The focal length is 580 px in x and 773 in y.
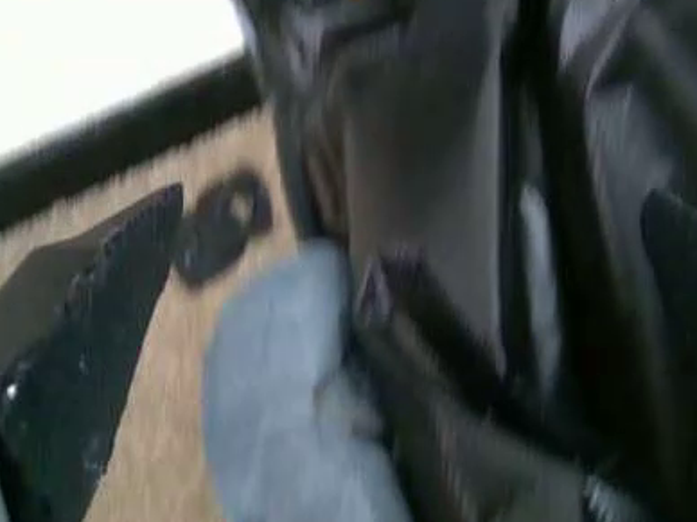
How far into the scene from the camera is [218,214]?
0.484m

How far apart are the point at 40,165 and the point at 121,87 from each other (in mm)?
78

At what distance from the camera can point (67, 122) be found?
0.443 meters

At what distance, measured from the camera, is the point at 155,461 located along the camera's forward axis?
39.6 cm

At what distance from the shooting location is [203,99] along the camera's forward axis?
49.2 centimetres

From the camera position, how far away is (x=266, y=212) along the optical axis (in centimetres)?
48.5

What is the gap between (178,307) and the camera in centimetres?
44.8

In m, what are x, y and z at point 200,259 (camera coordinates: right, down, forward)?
(-0.116, -0.002, 0.465)

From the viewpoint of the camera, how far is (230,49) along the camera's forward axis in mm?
477

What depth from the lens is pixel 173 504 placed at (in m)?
0.384

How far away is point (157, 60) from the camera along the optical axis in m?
0.449

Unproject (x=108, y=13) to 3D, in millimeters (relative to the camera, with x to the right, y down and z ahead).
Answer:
(-169, -131, 406)

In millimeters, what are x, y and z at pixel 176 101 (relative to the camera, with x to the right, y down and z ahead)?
(-141, -100, 480)
